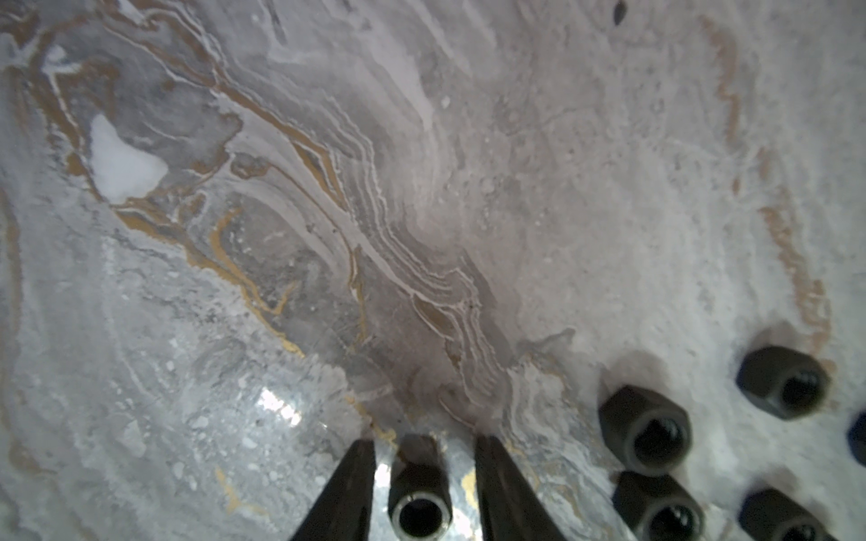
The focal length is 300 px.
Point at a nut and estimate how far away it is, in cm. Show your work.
Position in the image: (645, 423)
Endpoints: (615, 455), (675, 404)
Size in pixels = √((675 − 615)² + (455 − 404)²) = 79 px
True size ≈ 2.2 cm
Depth = focal length × true size ÷ size in pixels = 300 × 2.2 ÷ 79 = 8.4 cm
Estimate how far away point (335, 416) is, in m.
0.093
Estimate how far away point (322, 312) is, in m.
0.089
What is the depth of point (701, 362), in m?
0.096
